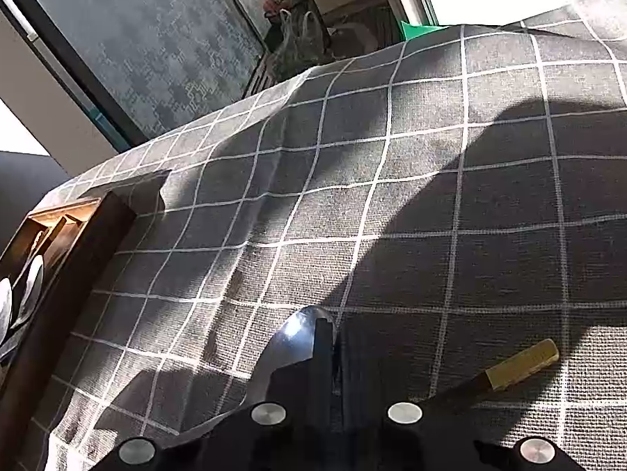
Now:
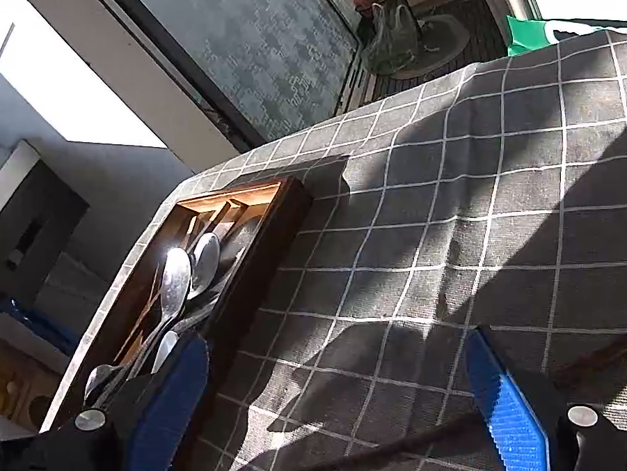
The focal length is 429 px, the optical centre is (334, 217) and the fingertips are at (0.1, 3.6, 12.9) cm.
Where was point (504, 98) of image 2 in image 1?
[327, 104]
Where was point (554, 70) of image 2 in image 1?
[391, 70]
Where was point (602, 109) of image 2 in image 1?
[437, 113]
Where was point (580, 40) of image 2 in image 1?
[433, 35]
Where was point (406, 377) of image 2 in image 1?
[170, 423]
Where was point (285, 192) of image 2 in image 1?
[99, 212]
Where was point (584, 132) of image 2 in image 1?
[410, 141]
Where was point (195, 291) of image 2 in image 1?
[23, 317]
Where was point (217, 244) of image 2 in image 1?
[49, 263]
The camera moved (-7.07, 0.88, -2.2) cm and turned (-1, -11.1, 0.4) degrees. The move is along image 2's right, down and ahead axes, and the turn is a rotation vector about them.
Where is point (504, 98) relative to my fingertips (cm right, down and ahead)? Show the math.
In image 1: (327, 104)
Lens distortion: too large to triangulate
Depth ~ 26.0 cm
Right of the camera ~ 11.3 cm
Down from the camera ~ -7.9 cm
Offset = (right, down, depth) - fingertips = (11.3, -7.9, 26.0) - (0.1, 3.6, 12.9) = (11.2, -11.5, 13.1) cm
Would the fingertips close on that exact spot? no
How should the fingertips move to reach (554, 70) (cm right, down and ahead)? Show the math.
In image 1: (391, 70)
Lens distortion: too large to triangulate
Depth ~ 24.9 cm
Right of the camera ~ 14.8 cm
Down from the camera ~ -9.9 cm
Offset = (right, down, depth) - fingertips = (14.8, -9.9, 24.9) - (0.1, 3.6, 12.9) = (14.7, -13.5, 12.0) cm
Would the fingertips close on that exact spot? no
